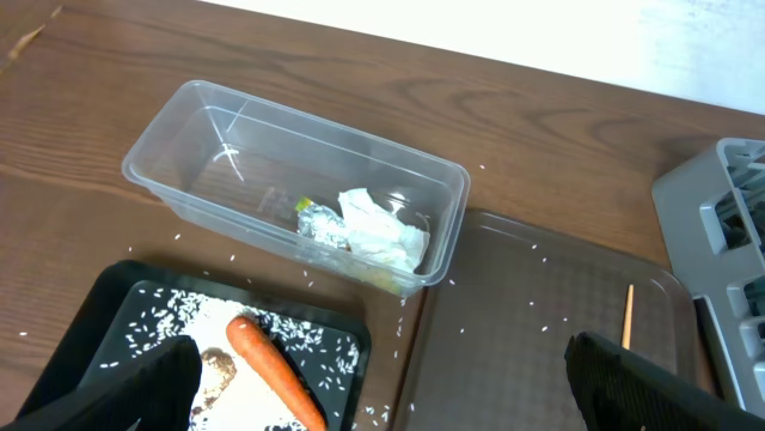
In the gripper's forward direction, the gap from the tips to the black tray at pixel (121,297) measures 9.6 inches.
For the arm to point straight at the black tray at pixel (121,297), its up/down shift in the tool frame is 6.9 inches down.
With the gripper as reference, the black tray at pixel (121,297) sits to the left.
